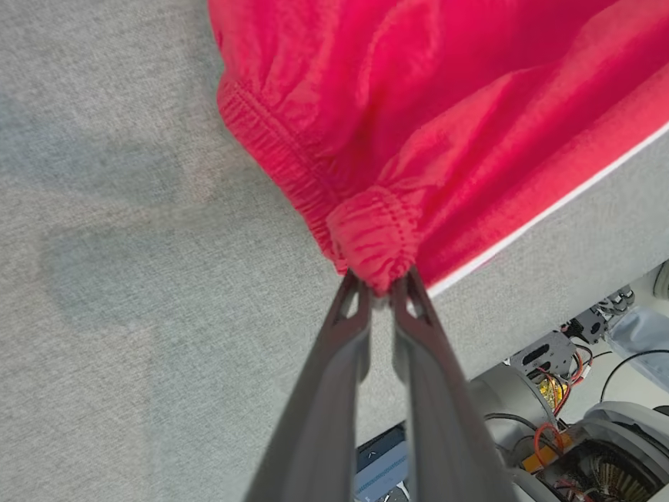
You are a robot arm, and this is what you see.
**Question:** Which of the spot at (496, 182) and the spot at (432, 29) is the camera farther from?
**Answer:** spot at (432, 29)

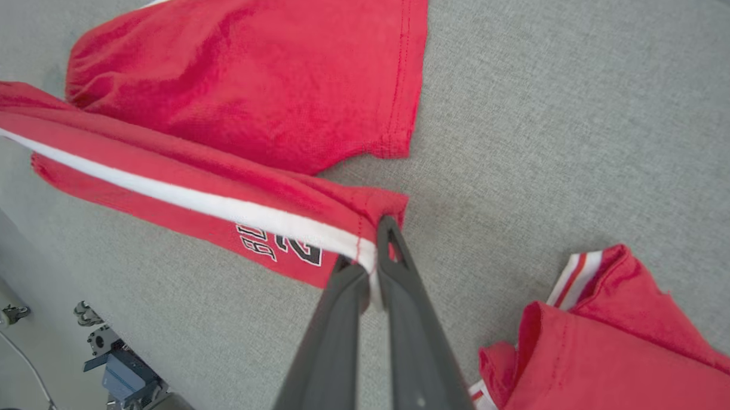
**Question:** Which of the spot at (45, 272) and the spot at (45, 99) is the camera farther from?
**Answer:** spot at (45, 272)

